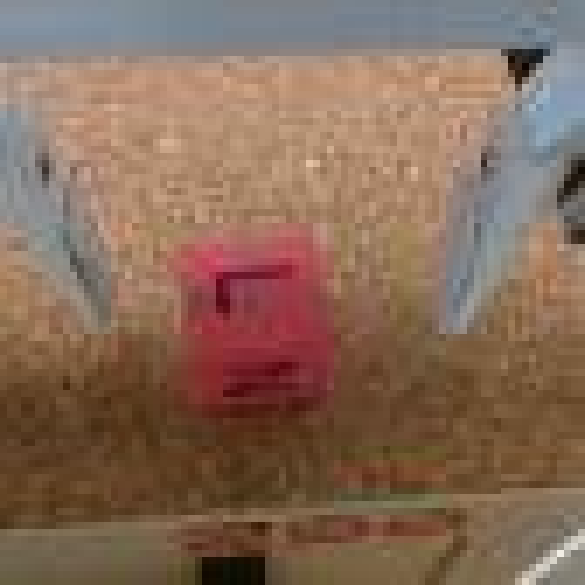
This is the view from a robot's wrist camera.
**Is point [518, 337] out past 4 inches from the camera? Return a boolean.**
true

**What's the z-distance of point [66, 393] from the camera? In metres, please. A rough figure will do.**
0.20 metres

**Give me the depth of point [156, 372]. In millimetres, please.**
205 millimetres

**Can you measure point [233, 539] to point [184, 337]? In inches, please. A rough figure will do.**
2 inches

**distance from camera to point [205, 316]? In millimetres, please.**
176 millimetres

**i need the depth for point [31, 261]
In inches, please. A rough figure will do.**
9 inches

